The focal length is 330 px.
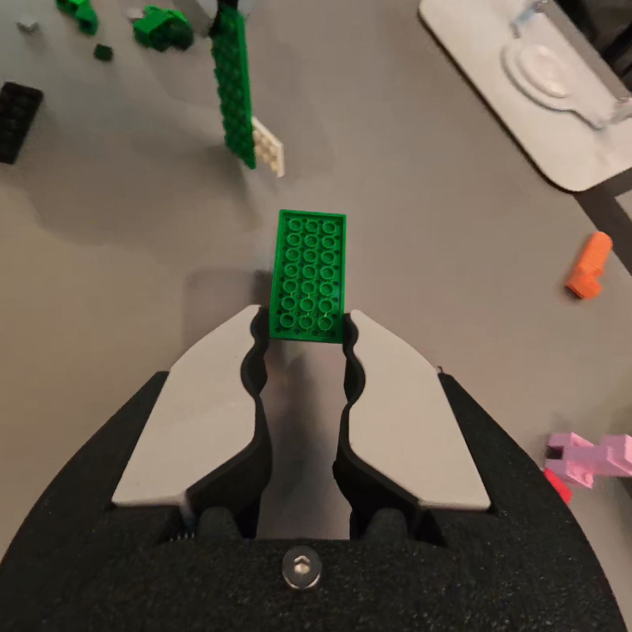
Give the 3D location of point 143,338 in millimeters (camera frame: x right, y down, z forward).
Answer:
(-81, 11, 150)

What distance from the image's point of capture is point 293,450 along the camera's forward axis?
0.15m

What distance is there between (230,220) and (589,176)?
0.30m

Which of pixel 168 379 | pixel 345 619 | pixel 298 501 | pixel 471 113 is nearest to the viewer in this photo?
pixel 345 619

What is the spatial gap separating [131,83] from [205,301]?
0.14 meters

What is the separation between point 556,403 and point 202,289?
0.713 feet

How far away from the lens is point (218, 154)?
0.659 feet

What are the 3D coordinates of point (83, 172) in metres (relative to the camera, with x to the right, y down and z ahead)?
(-0.121, -0.073, 0.172)

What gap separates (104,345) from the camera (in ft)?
0.47

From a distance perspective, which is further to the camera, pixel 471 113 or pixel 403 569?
pixel 471 113

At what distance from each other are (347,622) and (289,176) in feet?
0.69

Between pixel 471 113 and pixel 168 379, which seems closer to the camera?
pixel 168 379

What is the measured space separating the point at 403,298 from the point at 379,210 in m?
0.06

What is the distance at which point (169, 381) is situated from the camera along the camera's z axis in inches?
3.40

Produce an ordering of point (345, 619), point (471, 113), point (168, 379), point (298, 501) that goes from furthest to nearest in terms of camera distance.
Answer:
point (471, 113)
point (298, 501)
point (168, 379)
point (345, 619)

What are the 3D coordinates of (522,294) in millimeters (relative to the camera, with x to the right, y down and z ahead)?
(138, -13, 230)

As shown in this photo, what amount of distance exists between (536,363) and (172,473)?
22.2cm

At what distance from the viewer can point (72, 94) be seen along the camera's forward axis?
0.616 feet

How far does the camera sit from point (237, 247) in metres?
0.18

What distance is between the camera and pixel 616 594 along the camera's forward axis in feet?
0.55

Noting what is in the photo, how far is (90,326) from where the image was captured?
0.478 ft

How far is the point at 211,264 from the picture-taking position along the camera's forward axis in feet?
0.57

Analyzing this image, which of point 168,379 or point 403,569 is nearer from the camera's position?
point 403,569
